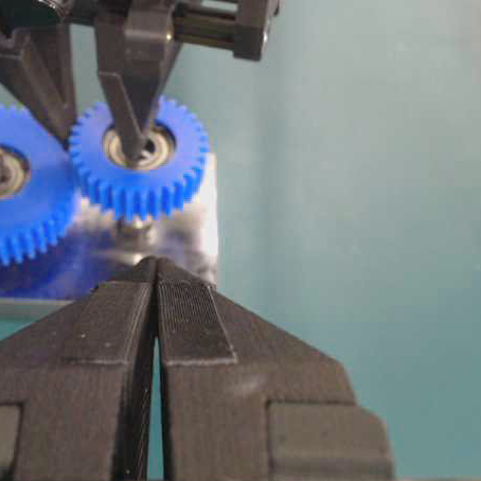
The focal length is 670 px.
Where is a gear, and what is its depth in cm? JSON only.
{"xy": [165, 180], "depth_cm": 28.3}
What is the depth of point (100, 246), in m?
0.348
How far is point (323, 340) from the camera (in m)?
0.350
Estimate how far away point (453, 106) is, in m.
0.437
